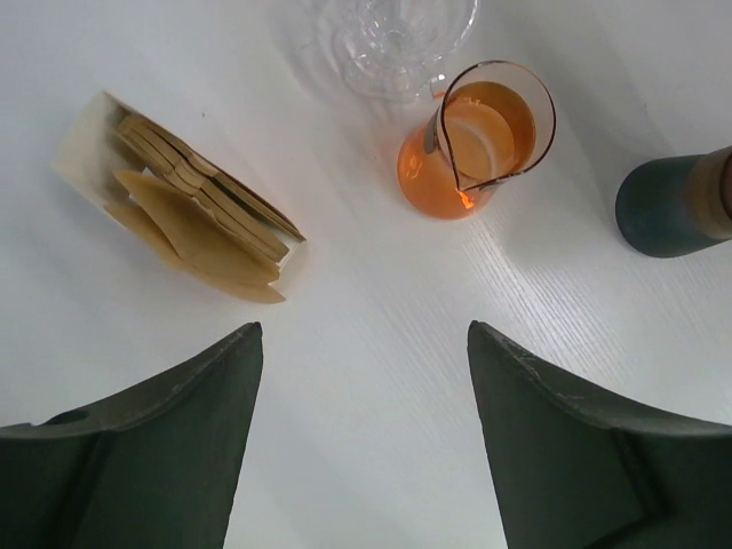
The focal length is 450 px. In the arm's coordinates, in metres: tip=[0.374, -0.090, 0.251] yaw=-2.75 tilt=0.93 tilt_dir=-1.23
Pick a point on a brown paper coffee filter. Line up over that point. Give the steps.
Brown paper coffee filter: pixel (204, 248)
Spot straight below the gripper: (350, 311)
Gap right in the picture ≈ -0.100 m
Gap up in the picture ≈ 0.046 m
Picture right, in the arm's axes = (cos(yaw), sin(yaw)) = (cos(-2.75), sin(-2.75)) = (-0.924, -0.382)
Picture up, in the arm's axes = (-sin(yaw), cos(yaw)) = (0.382, -0.924)
Move = gap right * picture right + gap up * picture up = -0.100 * (-0.924, -0.382) + 0.046 * (0.382, -0.924) = (0.110, -0.004) m
Goal = tip + move = (0.374, -0.090) + (0.110, -0.004) = (0.484, -0.094) m
Distance to move = sqrt(0.110^2 + (-0.004)^2) = 0.110 m
Lined up to begin with (within 0.02 m)? 0.110 >= 0.02, so no
